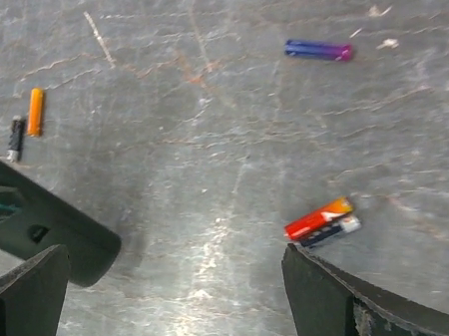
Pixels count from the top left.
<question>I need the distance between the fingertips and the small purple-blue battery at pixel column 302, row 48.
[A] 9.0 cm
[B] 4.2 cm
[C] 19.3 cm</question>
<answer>C</answer>
